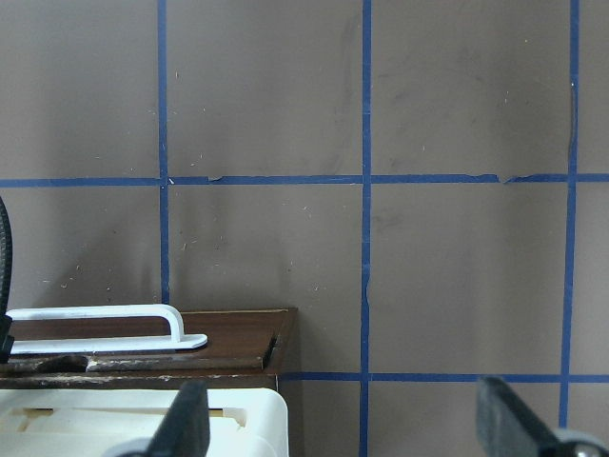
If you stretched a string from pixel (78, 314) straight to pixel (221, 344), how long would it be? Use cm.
13.6
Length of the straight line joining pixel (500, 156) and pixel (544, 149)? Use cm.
5.2
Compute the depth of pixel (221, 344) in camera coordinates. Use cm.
41.1
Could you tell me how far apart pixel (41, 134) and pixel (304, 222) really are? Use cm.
33.8
